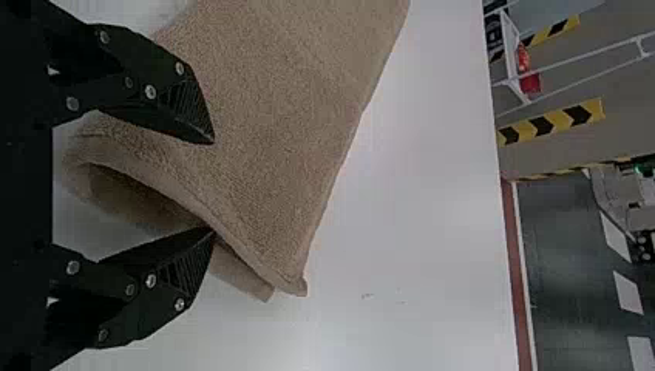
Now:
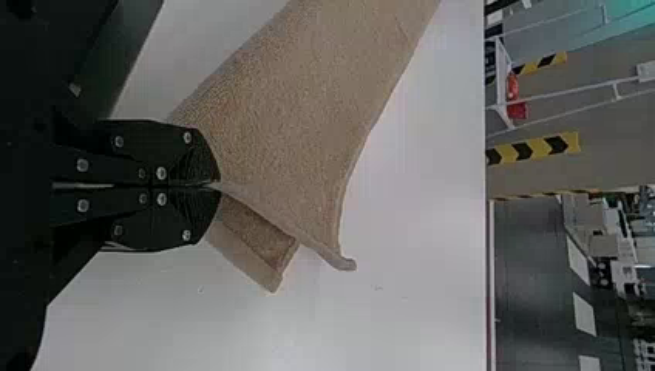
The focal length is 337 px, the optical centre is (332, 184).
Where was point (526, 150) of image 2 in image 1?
[545, 125]
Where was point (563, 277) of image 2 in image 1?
[600, 255]
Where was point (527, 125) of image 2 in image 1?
[544, 98]
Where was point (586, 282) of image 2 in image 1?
[626, 258]
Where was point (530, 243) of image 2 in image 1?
[560, 223]
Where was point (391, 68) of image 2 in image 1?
[366, 32]
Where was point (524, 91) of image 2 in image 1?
[535, 63]
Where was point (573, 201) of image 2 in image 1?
[603, 174]
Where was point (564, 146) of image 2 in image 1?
[587, 115]
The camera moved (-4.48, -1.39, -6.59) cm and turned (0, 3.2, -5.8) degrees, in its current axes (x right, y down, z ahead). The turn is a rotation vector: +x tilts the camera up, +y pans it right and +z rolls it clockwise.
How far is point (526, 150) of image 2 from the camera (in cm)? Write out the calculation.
In image 1: (545, 125)
Lens distortion: small
Without the rotation = (545, 125) rotated by (0, -3.2, 5.8) degrees = (524, 147)
Shift in y = 147 - 150 = -3 px, too small to triangulate
Depth by eye ≈ 218.3 cm
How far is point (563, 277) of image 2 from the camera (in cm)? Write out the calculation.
In image 1: (600, 255)
Lens distortion: small
Without the rotation = (600, 255) rotated by (0, -3.2, 5.8) degrees = (563, 277)
Shift in x = 563 - 563 = 0 px, too small to triangulate
Depth by eye ≈ 502.0 cm
